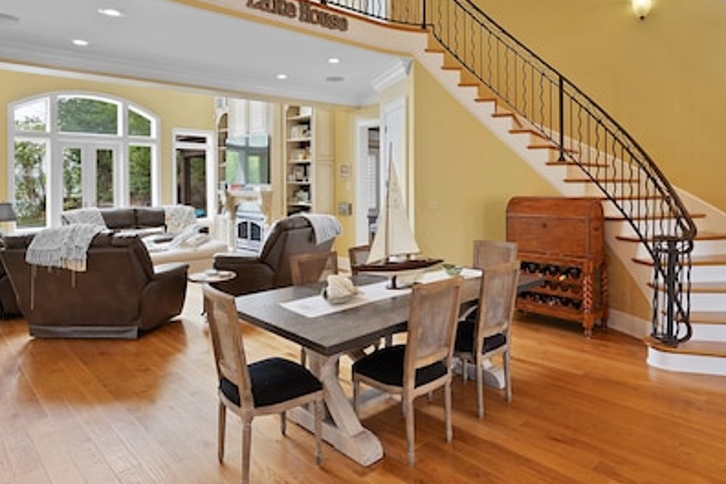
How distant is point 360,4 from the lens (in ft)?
25.0

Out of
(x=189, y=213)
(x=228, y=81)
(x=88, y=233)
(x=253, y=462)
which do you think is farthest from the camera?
(x=189, y=213)

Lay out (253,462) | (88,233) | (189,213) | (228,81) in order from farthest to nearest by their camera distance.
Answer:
(189,213) > (228,81) > (88,233) > (253,462)

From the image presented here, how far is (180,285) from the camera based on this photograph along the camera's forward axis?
5072 mm

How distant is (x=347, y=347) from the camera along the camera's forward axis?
2.32 m

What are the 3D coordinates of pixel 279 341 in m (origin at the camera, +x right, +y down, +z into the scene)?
(-0.76, 0.88, 4.66)

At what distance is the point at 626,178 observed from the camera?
549 centimetres

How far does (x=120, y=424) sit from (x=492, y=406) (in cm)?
233

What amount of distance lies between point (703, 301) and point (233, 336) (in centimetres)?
410

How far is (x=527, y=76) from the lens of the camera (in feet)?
20.2

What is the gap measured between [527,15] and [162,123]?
7.50 metres

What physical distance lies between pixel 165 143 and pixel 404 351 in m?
8.86

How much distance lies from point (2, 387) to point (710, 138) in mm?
6690

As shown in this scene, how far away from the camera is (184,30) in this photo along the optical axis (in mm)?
4434

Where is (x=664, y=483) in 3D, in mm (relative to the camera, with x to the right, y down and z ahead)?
(1458, 1141, 2502)

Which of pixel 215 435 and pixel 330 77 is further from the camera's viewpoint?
pixel 330 77

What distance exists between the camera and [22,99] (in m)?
8.44

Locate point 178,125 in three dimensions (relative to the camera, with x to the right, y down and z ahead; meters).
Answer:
(-3.92, -2.53, 10.24)

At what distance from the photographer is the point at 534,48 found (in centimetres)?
615

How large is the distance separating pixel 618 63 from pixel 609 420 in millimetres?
4343

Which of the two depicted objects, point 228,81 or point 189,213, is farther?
point 189,213

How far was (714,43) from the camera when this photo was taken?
15.6 ft

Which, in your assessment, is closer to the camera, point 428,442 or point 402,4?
point 428,442
